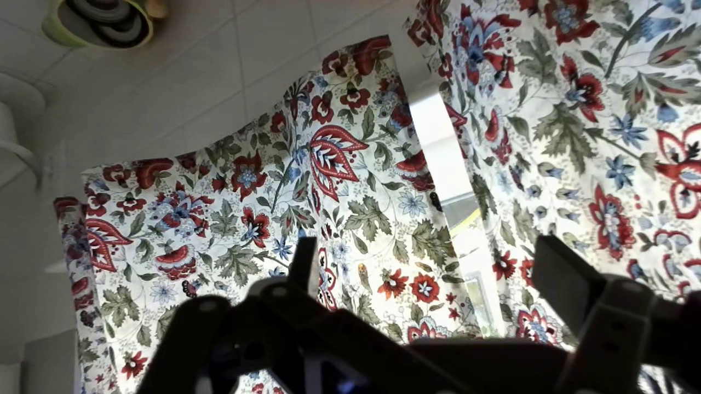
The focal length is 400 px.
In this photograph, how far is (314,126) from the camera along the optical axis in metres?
0.32

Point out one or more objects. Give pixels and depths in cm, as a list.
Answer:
- wider panel (219, 224): 37.7 cm

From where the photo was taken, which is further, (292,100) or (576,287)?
(292,100)

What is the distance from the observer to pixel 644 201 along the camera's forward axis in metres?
0.22

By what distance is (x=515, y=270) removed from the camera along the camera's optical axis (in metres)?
0.27

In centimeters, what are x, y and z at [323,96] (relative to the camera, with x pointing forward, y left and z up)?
(31.2, 2.3, 8.0)

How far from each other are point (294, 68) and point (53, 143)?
1.623 ft

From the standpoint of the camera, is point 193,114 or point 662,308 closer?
point 662,308

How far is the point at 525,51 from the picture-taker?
22.6cm

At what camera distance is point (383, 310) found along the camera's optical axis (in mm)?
276

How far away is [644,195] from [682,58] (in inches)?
3.33

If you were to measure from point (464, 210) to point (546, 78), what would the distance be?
0.10 m

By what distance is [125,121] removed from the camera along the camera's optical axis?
578 millimetres

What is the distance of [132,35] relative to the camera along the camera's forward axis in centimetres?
55.0

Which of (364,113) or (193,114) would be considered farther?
(193,114)

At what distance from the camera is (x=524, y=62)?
0.23 metres

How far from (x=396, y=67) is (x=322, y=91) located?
0.06m

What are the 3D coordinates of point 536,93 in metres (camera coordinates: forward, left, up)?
(0.225, -0.103, 0.059)
